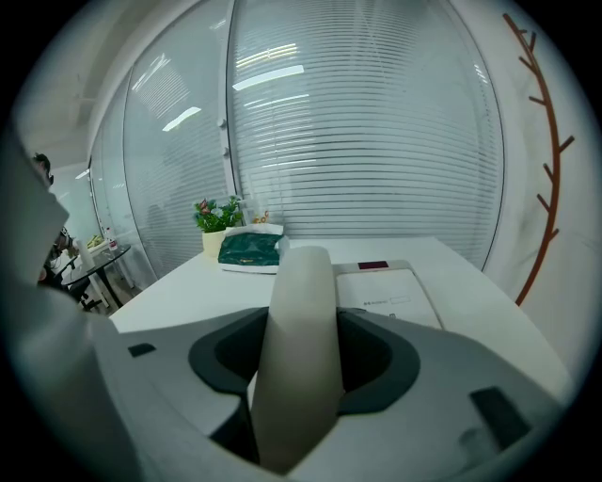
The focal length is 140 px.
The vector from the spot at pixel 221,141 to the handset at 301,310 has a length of 0.568 m.
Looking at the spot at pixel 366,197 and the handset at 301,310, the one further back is the spot at pixel 366,197.
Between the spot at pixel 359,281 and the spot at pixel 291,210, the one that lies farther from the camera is the spot at pixel 291,210.
